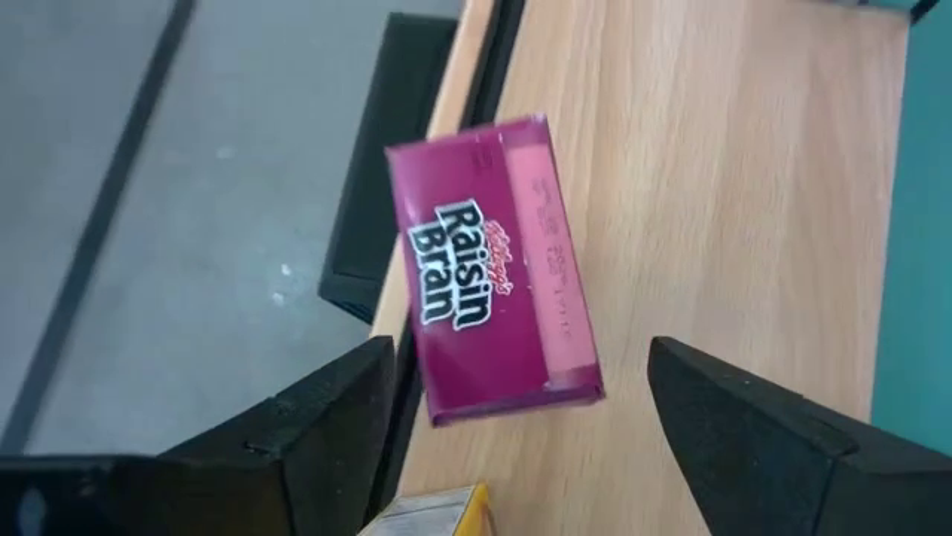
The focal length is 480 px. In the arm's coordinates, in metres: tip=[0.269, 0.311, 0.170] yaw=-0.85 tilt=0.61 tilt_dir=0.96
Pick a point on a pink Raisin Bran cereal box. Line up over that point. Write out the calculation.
Pink Raisin Bran cereal box: at (491, 268)
Going straight down, the gripper lands at: (525, 358)
Offset right in the image ≈ -0.008 m
Offset up in the image ≈ 0.021 m
Image right, in the arm's axes = (cos(yaw), sin(yaw)) = (cos(-0.85), sin(-0.85)) = (0.660, -0.751)
Image up, in the arm's axes = (-sin(yaw), cos(yaw)) = (0.751, 0.660)
Move = offset right × image right + offset up × image up = -0.008 × (0.660, -0.751) + 0.021 × (0.751, 0.660) = (0.010, 0.020) m
New position = tip + move = (0.269, 0.311) + (0.010, 0.020) = (0.279, 0.331) m
Distance to move = √(0.010² + 0.020²) = 0.022 m
Lined up before the move (within 0.02 m)? 0.022 ≥ 0.02, so no
